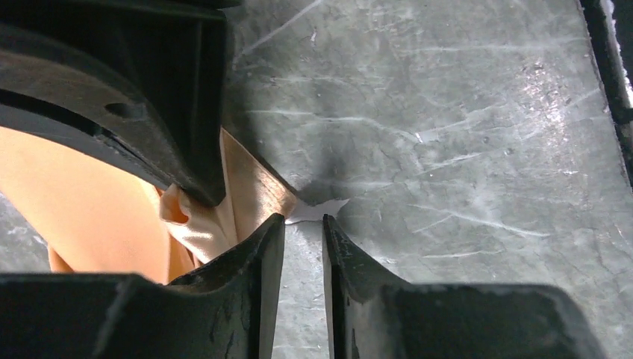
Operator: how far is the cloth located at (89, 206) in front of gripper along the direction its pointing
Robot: 2.1 centimeters
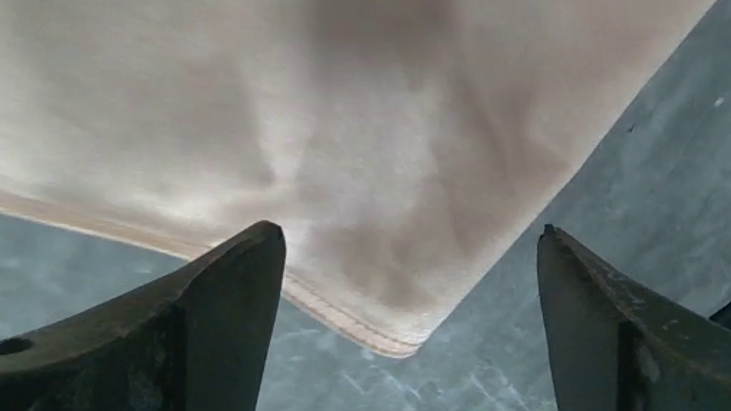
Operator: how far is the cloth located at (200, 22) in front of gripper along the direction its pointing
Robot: 2.9 centimeters
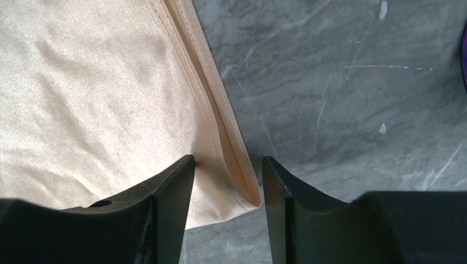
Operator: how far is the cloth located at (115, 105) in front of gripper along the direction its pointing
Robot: 2.1 centimeters
